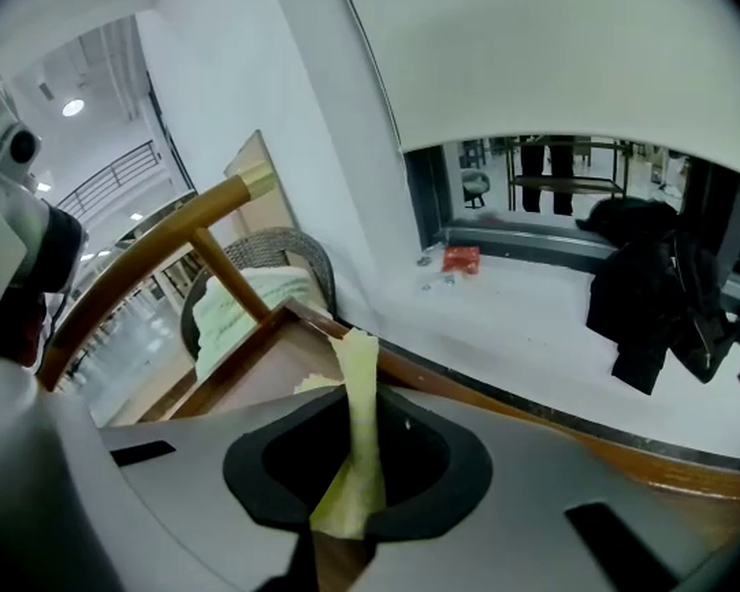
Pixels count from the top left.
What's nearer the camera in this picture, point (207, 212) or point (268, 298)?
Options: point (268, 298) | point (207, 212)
point (207, 212)

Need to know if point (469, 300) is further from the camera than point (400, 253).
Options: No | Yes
No

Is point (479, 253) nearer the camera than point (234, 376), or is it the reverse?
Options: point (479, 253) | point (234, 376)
point (234, 376)

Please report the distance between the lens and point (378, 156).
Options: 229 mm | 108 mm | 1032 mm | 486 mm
486 mm

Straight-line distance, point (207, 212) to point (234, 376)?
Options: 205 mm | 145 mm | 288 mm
145 mm

